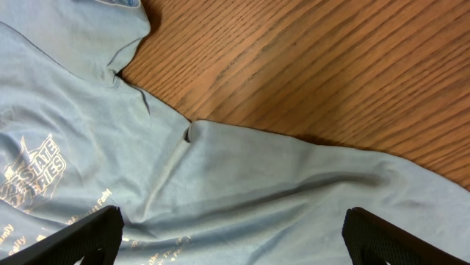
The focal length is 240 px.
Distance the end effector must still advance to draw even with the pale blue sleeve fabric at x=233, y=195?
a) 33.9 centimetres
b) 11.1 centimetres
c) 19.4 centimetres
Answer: b)
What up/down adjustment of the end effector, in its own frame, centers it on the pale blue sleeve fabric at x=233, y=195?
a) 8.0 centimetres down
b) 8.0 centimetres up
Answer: a)
